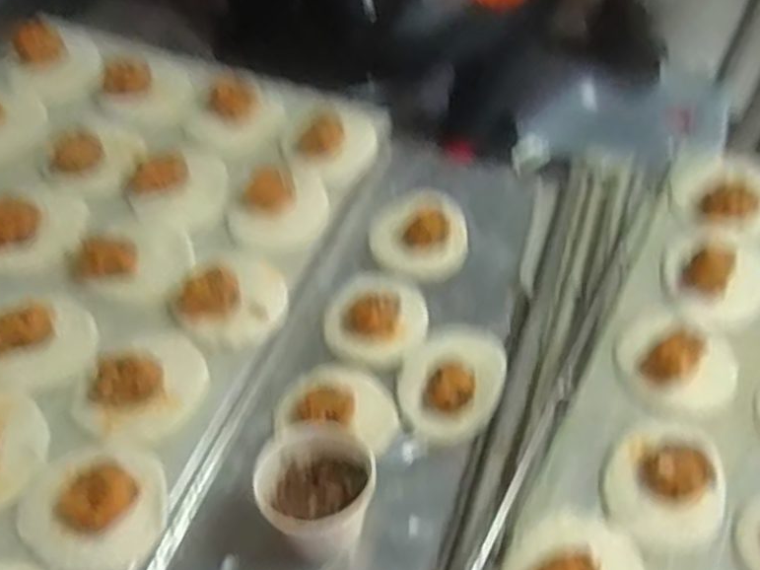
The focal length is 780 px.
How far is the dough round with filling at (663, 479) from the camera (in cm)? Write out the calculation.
Endpoints: (663, 420), (663, 553)
Physical size ~ 8.8 cm
Apparent size = 553 - 420 = 133 px
Distance from the camera = focal length * physical size / apparent size = 780 * 8.8 / 133 = 51.6 cm
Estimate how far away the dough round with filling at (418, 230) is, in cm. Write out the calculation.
Endpoints: (367, 237), (469, 237)
Physical size ~ 9.1 cm
Apparent size = 469 - 367 = 102 px
Distance from the camera = focal length * physical size / apparent size = 780 * 9.1 / 102 = 69.6 cm
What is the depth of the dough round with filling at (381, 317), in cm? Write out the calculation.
Endpoints: (322, 322), (429, 322)
Physical size ~ 8.9 cm
Apparent size = 429 - 322 = 107 px
Distance from the camera = focal length * physical size / apparent size = 780 * 8.9 / 107 = 64.9 cm
